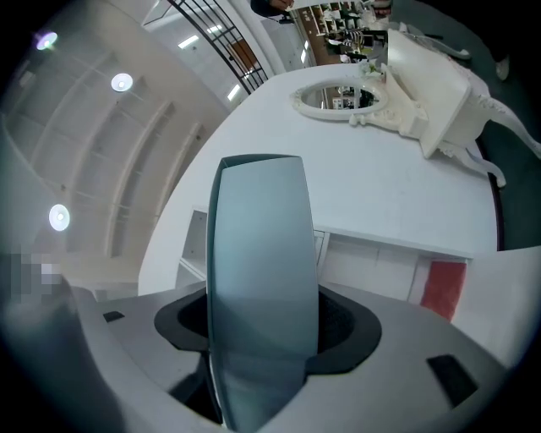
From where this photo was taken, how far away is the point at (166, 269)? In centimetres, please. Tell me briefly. 102.8 cm from the camera.
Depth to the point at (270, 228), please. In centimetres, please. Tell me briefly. 8.2 cm from the camera.
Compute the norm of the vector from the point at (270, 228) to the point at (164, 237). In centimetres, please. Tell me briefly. approx 162.1 cm
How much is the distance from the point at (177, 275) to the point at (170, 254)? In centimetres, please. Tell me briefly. Around 67.1 cm, point to point.
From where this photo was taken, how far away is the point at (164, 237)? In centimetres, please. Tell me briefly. Roughly 118.6 cm from the viewpoint.
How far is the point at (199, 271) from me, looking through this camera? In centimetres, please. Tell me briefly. The depth is 50.1 cm.
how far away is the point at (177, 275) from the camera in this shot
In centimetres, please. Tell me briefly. It's about 57.4 cm away.
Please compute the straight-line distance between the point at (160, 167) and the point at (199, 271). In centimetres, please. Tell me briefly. That's roughly 470.8 cm.
